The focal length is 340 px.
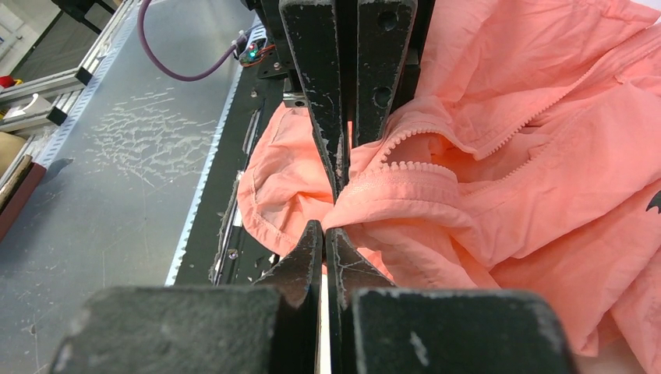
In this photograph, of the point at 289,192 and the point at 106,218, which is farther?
the point at 106,218

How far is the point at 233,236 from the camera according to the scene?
0.363 metres

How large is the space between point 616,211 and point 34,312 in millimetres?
578

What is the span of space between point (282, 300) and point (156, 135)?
0.536 metres

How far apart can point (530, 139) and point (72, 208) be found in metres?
0.574

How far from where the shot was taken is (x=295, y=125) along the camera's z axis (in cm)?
40.1

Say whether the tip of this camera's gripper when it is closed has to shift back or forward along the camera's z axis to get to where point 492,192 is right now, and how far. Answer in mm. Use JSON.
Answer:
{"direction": "forward", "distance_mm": 81}

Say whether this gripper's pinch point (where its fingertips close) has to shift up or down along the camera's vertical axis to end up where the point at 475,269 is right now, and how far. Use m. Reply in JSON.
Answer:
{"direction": "down", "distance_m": 0.031}

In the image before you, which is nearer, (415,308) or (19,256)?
(415,308)

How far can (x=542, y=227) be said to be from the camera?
21.1 centimetres

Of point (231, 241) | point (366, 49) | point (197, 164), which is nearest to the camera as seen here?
point (366, 49)

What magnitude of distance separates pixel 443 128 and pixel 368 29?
69mm

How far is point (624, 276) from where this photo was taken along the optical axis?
0.183m

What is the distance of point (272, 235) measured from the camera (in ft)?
1.125

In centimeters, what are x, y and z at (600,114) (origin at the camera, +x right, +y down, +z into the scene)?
(17.4, -4.7, 21.4)

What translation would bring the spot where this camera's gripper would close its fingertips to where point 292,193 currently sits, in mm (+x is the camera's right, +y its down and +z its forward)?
(-34, -12, 187)

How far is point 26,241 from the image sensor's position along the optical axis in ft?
1.560

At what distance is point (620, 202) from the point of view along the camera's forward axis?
192 millimetres

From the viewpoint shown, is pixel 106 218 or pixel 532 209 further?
pixel 106 218

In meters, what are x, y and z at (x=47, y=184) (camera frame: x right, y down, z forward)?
(-0.448, -0.007, 0.533)

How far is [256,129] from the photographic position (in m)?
0.434

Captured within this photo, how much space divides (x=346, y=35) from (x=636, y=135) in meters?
0.190

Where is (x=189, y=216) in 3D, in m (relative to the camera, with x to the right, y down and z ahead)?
(-0.164, 0.034, 0.396)

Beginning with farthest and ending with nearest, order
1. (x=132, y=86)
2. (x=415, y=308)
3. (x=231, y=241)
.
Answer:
(x=132, y=86), (x=231, y=241), (x=415, y=308)

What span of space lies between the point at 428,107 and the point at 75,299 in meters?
0.444

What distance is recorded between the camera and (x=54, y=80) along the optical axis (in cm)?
67.7

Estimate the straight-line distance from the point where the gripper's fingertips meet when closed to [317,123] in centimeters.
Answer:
4.8
